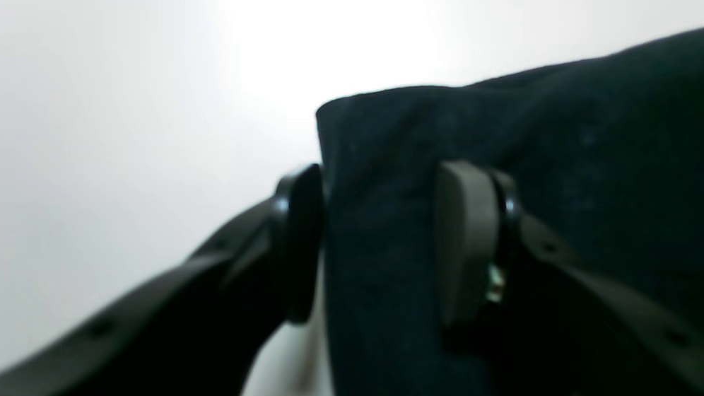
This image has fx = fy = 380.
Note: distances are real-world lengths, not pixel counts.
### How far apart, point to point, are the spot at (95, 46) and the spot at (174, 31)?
About 30 mm.

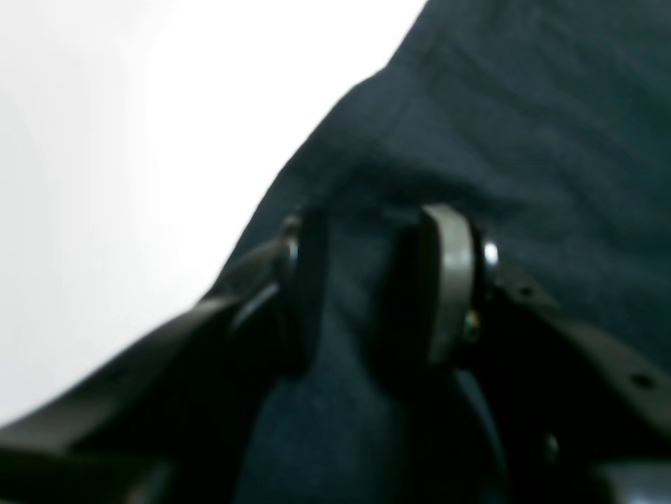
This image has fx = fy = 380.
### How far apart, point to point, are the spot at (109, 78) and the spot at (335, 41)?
About 83 mm.

